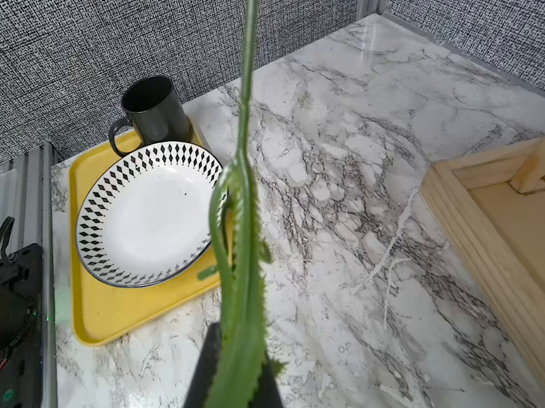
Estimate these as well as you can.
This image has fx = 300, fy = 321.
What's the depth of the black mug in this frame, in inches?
17.4 in.

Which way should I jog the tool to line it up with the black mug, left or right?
Left.

